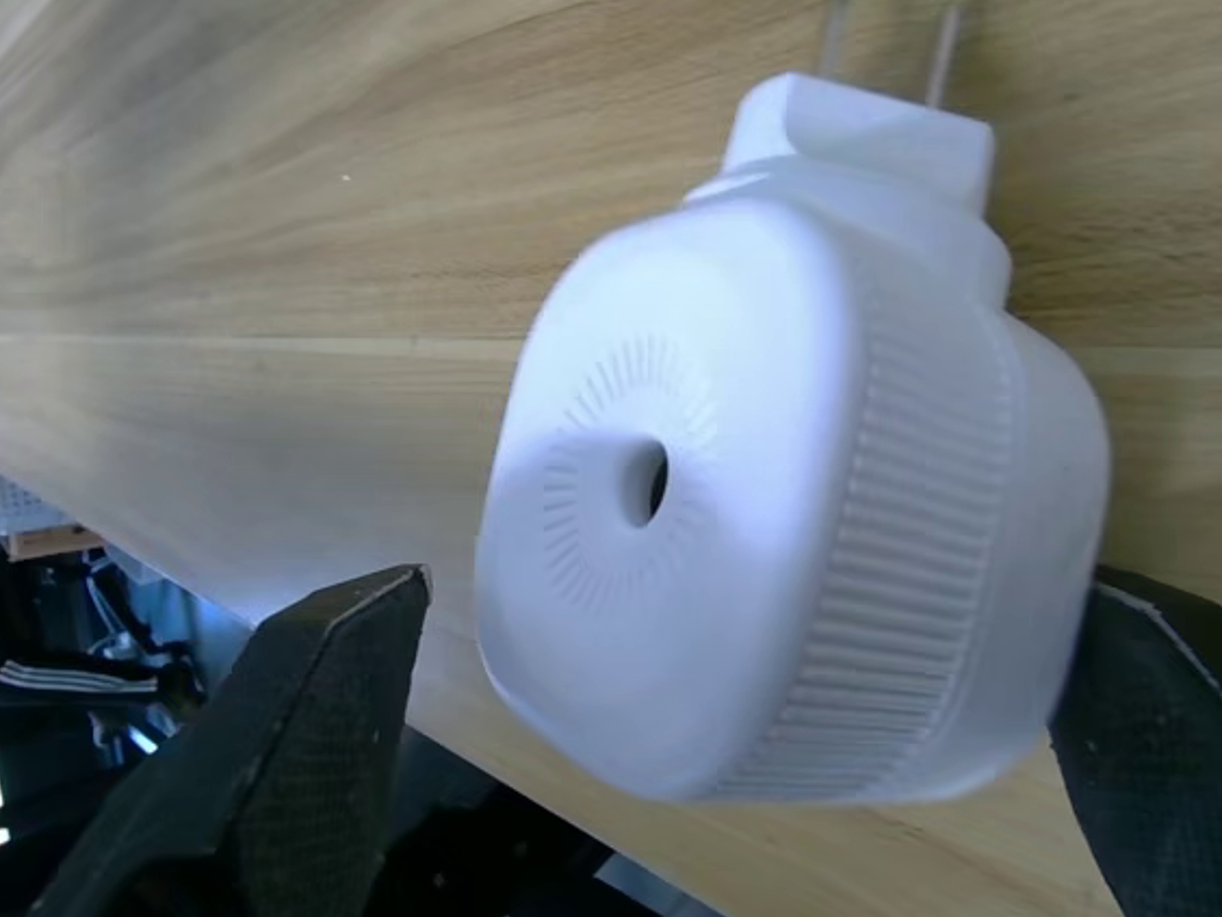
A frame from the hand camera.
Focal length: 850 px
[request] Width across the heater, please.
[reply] approximately 2.7 inches
